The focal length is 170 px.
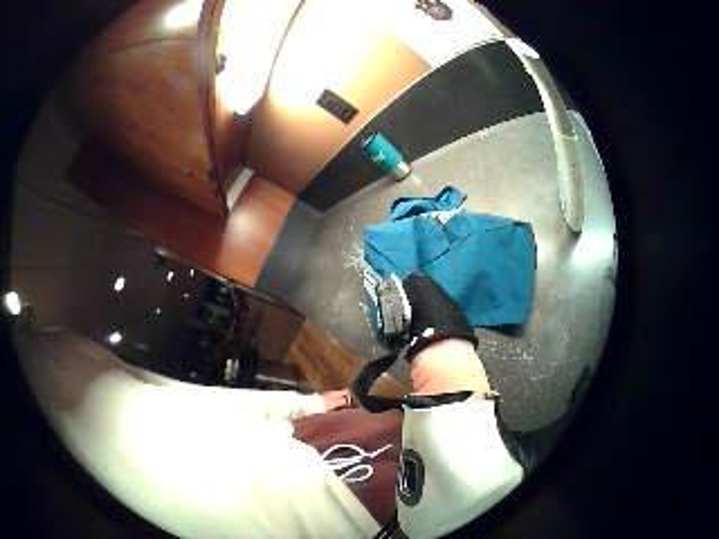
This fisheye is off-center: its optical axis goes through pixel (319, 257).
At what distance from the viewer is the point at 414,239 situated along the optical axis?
1.017 ft

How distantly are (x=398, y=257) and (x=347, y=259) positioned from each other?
0.298 m

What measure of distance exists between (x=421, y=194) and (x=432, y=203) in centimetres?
10.1

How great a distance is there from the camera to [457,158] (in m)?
0.345

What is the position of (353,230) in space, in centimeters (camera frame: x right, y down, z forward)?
(13.3, -10.7, 65.8)

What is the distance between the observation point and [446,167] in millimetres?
373

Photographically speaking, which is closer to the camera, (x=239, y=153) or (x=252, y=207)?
(x=239, y=153)

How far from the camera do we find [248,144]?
27.11 inches

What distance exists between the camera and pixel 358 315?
435 millimetres

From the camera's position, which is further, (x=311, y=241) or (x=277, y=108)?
(x=311, y=241)

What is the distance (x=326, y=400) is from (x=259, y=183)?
1046mm

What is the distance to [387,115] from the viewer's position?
386 millimetres

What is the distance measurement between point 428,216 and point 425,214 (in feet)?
0.039

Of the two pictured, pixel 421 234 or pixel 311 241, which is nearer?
pixel 421 234

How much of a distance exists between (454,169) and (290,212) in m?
0.844

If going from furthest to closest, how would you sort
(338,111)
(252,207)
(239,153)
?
(252,207)
(239,153)
(338,111)

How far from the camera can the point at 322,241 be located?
0.869 meters

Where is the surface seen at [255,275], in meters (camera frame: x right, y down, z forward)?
(-0.354, 0.095, 0.927)

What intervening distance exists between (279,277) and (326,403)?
72.1 centimetres

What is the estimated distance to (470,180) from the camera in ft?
0.970

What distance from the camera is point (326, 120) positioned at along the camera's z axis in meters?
0.484

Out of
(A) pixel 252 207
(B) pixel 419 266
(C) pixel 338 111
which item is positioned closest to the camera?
(B) pixel 419 266

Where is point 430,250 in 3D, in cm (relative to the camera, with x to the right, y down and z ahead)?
(22.4, -1.5, 31.5)
